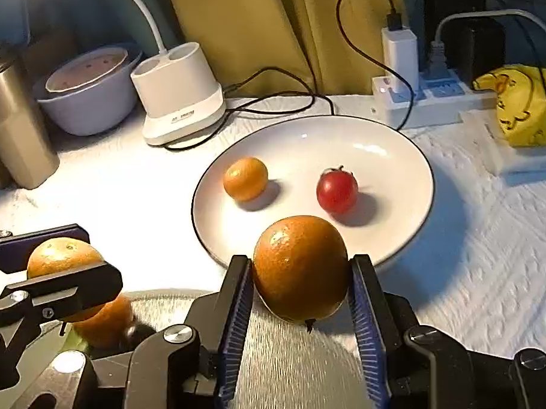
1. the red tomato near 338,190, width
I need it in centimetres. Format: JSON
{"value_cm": 3.2}
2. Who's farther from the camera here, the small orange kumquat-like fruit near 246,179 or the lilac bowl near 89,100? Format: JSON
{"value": "lilac bowl"}
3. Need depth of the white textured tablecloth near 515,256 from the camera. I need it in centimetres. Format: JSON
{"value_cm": 21.6}
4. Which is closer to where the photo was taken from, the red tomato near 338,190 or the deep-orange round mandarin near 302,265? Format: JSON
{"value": "deep-orange round mandarin"}
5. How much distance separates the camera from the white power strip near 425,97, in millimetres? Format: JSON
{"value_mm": 342}
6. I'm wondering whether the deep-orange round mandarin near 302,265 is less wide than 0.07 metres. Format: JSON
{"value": true}
